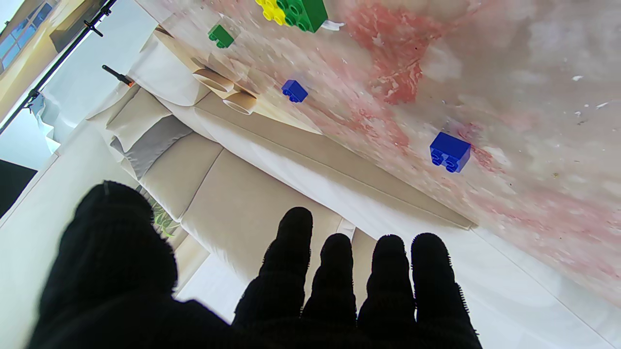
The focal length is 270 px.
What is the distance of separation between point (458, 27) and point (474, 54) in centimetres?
2.0

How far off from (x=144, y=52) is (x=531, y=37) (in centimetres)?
110.1

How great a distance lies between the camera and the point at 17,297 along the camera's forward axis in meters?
0.75

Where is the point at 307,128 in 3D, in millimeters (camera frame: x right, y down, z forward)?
(-13, -111, 589)

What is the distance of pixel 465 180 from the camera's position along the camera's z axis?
0.32 m

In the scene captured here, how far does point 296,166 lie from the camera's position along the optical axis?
570 millimetres

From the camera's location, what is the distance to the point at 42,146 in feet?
7.60

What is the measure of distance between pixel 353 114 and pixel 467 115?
17.0 centimetres

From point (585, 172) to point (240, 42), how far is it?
0.42m

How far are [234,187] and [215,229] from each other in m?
0.11

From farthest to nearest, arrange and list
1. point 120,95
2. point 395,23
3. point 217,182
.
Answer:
point 120,95 > point 217,182 > point 395,23

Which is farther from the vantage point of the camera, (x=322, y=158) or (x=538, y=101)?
(x=322, y=158)

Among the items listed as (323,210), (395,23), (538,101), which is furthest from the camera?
(323,210)

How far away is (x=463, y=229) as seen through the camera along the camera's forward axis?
43.8cm

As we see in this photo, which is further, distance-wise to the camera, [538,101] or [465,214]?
[465,214]

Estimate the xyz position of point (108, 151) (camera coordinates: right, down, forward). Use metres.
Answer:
(-0.661, -0.088, 0.847)

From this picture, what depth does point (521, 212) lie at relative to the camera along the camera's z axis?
293mm

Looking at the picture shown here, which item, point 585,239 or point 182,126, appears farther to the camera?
point 182,126

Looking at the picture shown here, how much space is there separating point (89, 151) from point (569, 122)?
1131 millimetres

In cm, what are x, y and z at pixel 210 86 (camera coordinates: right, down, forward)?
(-28.6, -25.8, 73.3)

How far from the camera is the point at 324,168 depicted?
0.54 m

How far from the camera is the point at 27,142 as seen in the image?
7.484 feet

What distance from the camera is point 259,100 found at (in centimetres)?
66.1
